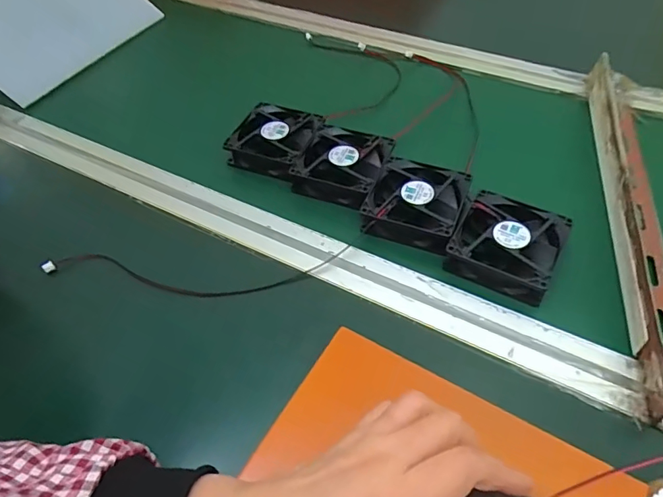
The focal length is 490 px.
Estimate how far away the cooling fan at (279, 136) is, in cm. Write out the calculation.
Opposite edges: (228, 164), (324, 119)
Real size: about 10.7 cm
Apparent size = sqrt((324 - 228)^2 + (164 - 119)^2) = 106 px
Depth = focal length * real size / apparent size = 490 * 10.7 / 106 = 49.5 cm
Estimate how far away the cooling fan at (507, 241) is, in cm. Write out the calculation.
Opposite edges: (457, 226), (554, 267)
Real size: about 8.6 cm
Apparent size = sqrt((554 - 457)^2 + (267 - 226)^2) = 105 px
Depth = focal length * real size / apparent size = 490 * 8.6 / 105 = 40.1 cm
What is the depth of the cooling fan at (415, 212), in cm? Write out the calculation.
Opposite edges: (369, 192), (459, 218)
Real size: about 8.3 cm
Apparent size = sqrt((459 - 369)^2 + (218 - 192)^2) = 94 px
Depth = focal length * real size / apparent size = 490 * 8.3 / 94 = 43.3 cm
